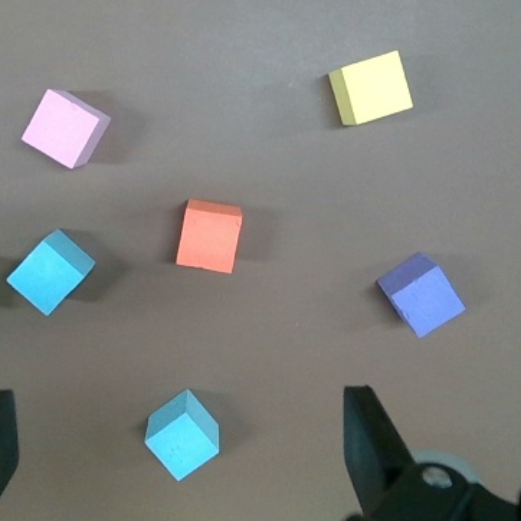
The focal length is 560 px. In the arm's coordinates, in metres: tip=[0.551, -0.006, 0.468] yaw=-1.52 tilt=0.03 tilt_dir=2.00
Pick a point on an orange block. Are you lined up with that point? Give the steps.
Orange block: pixel (212, 225)
Where the gripper would land: (215, 191)
Error right in the picture ~ -0.002 m
Error up in the picture ~ -0.027 m
Picture right, in the arm's axes = (cos(yaw), sin(yaw)) = (cos(-1.52), sin(-1.52)) = (0.051, -0.999)
Picture up, in the arm's axes = (-sin(yaw), cos(yaw)) = (0.999, 0.051)
Move = error right * picture right + error up * picture up = -0.002 * (0.051, -0.999) + (-0.027) * (0.999, 0.051) = (-0.027, 0.001) m
New position = tip + move = (0.551, -0.006) + (-0.027, 0.001) = (0.524, -0.005) m
Distance to move = sqrt((-0.027)**2 + 0.001**2) = 0.027 m
Lined up (within 0.02 m)? 0.027 >= 0.02, so no
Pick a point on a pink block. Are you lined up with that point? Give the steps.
Pink block: pixel (65, 128)
Where the gripper would land: (215, 191)
Error right in the picture ~ -0.148 m
Error up in the picture ~ 0.075 m
Picture right, in the arm's axes = (cos(yaw), sin(yaw)) = (cos(-1.52), sin(-1.52)) = (0.051, -0.999)
Picture up, in the arm's axes = (-sin(yaw), cos(yaw)) = (0.999, 0.051)
Move = error right * picture right + error up * picture up = -0.148 * (0.051, -0.999) + 0.075 * (0.999, 0.051) = (0.067, 0.152) m
New position = tip + move = (0.551, -0.006) + (0.067, 0.152) = (0.618, 0.146) m
Distance to move = sqrt(0.067**2 + 0.152**2) = 0.166 m
Lined up (within 0.02 m)? 0.166 >= 0.02, so no
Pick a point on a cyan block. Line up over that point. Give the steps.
Cyan block: pixel (56, 268)
Where the gripper would land: (215, 191)
Error right in the picture ~ -0.167 m
Error up in the picture ~ -0.071 m
Picture right, in the arm's axes = (cos(yaw), sin(yaw)) = (cos(-1.52), sin(-1.52)) = (0.051, -0.999)
Picture up, in the arm's axes = (-sin(yaw), cos(yaw)) = (0.999, 0.051)
Move = error right * picture right + error up * picture up = -0.167 * (0.051, -0.999) + (-0.071) * (0.999, 0.051) = (-0.079, 0.163) m
New position = tip + move = (0.551, -0.006) + (-0.079, 0.163) = (0.472, 0.157) m
Distance to move = sqrt((-0.079)**2 + 0.163**2) = 0.181 m
Lined up before moving (within 0.02 m)? 0.181 >= 0.02, so no
